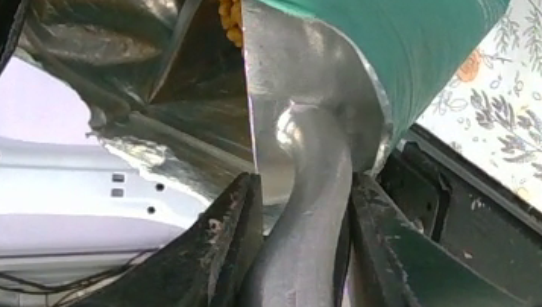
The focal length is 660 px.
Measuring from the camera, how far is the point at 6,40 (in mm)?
209

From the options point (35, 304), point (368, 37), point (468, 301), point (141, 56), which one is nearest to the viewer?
point (468, 301)

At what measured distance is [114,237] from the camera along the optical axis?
84.6cm

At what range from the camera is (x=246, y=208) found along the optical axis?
12.2 centimetres

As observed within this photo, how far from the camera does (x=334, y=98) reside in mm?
145

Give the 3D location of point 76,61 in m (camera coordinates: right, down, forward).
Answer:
(-0.067, -0.032, 0.229)

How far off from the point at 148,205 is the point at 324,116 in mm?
360

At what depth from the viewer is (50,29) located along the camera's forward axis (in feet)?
0.748

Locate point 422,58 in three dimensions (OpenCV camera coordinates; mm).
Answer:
(38, -24, 160)

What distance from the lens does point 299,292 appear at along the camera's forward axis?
9.7 cm

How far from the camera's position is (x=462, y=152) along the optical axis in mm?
453

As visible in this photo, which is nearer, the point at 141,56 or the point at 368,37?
the point at 368,37

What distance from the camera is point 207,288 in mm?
87

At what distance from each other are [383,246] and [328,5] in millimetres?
60

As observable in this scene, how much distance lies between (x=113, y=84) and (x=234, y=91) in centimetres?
4.2

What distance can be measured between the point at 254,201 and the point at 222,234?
0.079 feet

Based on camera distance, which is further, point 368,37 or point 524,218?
point 524,218
